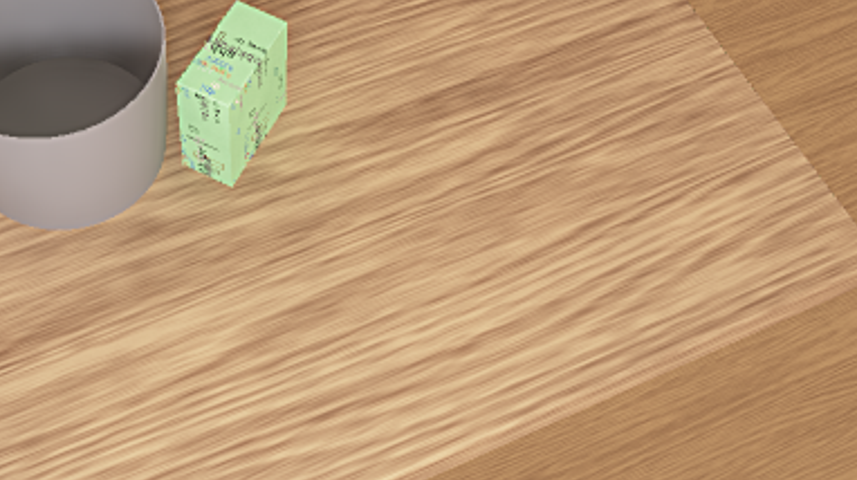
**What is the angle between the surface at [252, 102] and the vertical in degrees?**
0

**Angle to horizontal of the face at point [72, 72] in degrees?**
0

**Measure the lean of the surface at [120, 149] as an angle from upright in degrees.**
3

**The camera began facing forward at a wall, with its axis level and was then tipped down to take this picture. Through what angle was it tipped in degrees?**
60

